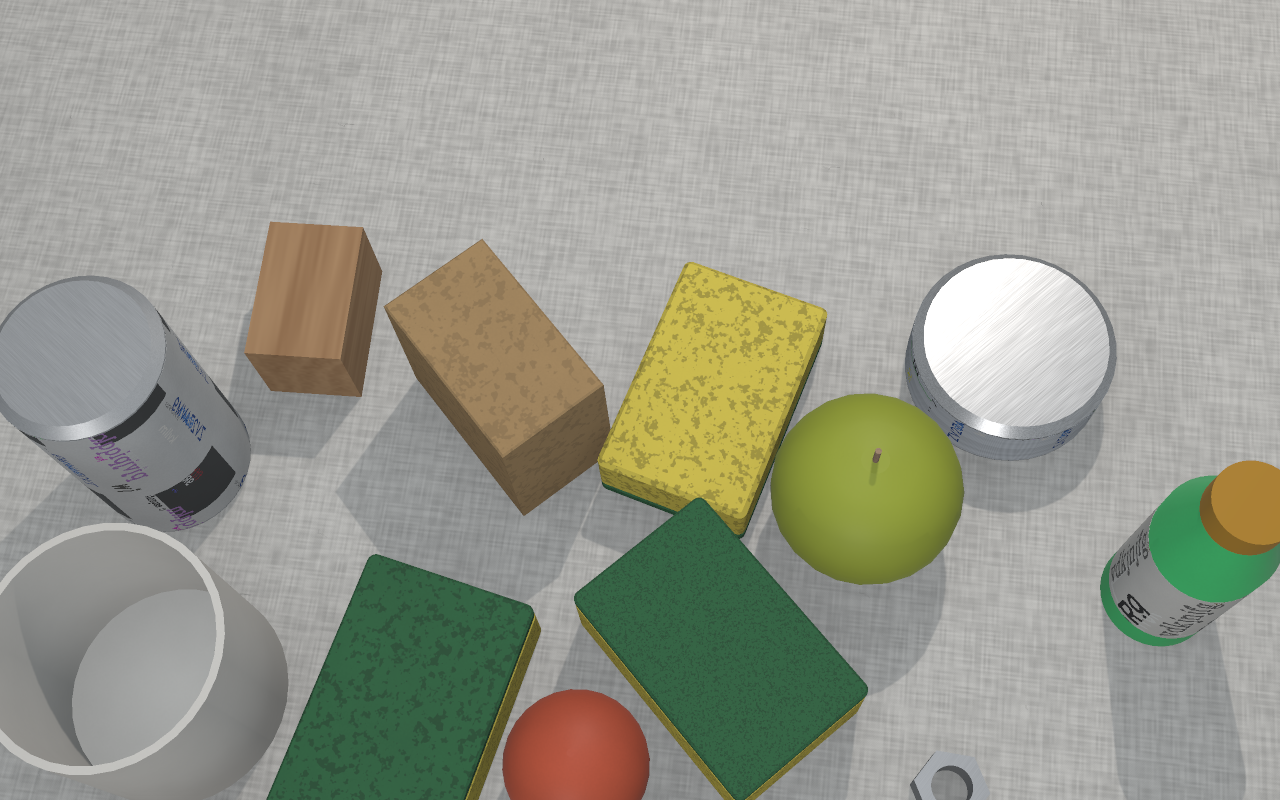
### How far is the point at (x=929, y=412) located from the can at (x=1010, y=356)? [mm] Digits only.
41

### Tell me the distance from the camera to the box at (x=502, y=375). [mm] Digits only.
593

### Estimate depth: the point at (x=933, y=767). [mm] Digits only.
593

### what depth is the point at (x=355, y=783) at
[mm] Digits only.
579

